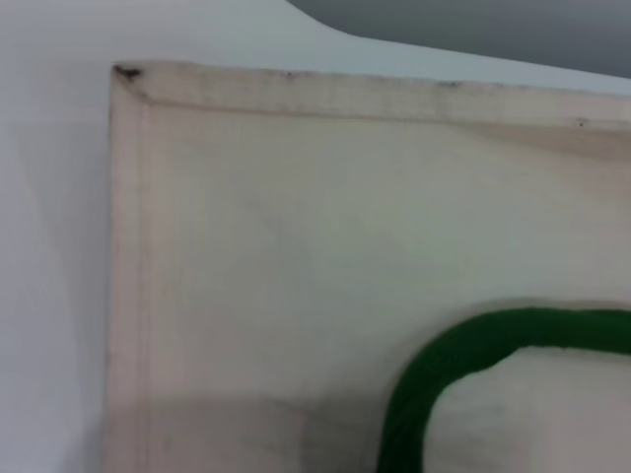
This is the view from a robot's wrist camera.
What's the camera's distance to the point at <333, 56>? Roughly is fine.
27 cm.
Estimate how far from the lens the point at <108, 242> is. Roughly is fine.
20 cm.
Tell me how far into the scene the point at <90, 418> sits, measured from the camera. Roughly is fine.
18 cm.
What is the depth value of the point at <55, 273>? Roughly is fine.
19 cm.
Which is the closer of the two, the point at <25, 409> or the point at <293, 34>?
The point at <25, 409>.
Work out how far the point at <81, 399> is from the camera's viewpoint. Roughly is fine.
18 cm.
